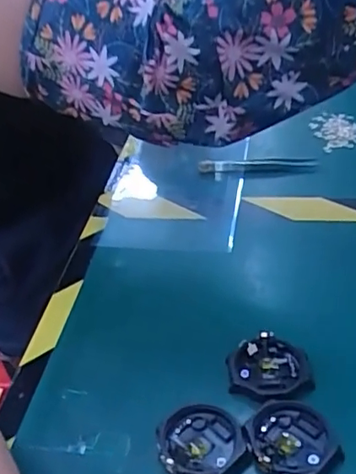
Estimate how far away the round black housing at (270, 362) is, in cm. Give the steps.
Edge pixels: (227, 366), (310, 366)
True size ≈ 5.6 cm
Size in the image = 310 - 227 = 83 px
Focal length ≈ 550 px
Distance = focal length * true size / size in the image = 550 * 5.6 / 83 = 37.1 cm
